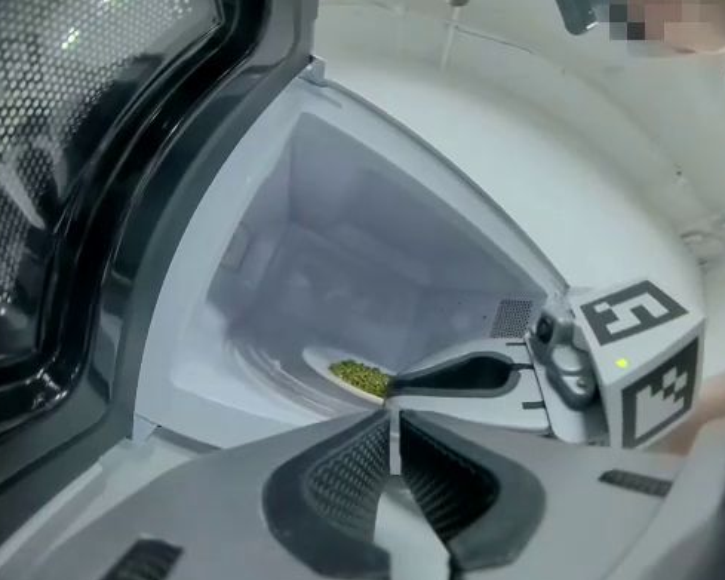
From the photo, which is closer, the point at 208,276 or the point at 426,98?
the point at 208,276

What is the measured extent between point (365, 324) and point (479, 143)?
55.32 inches

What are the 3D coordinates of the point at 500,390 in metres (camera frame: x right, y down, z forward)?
(0.084, 0.062, 0.114)

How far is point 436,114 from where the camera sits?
3.737 feet

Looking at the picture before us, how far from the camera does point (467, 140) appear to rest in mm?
1130

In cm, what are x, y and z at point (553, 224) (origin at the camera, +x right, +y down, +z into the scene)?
(119.9, -43.8, 110.6)

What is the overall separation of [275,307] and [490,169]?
138.1cm

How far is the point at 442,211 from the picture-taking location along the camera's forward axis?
16.1 centimetres

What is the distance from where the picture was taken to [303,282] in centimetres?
37.9

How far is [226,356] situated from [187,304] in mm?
81

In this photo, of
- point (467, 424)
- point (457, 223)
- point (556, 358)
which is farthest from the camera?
point (457, 223)

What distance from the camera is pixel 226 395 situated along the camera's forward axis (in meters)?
0.115

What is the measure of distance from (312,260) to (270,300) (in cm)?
9.6

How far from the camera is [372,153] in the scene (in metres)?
0.137

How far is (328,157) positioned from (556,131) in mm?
2255

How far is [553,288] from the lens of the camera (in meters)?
0.201

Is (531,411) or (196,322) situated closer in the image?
(531,411)

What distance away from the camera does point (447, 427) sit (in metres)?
0.079

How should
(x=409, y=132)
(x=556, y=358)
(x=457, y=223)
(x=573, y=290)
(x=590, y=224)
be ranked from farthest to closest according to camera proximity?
(x=590, y=224) → (x=573, y=290) → (x=457, y=223) → (x=409, y=132) → (x=556, y=358)

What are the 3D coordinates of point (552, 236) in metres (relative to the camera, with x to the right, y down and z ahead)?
(1.167, -0.353, 1.095)

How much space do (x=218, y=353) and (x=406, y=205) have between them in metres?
0.197

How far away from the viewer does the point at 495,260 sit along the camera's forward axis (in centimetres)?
18.9
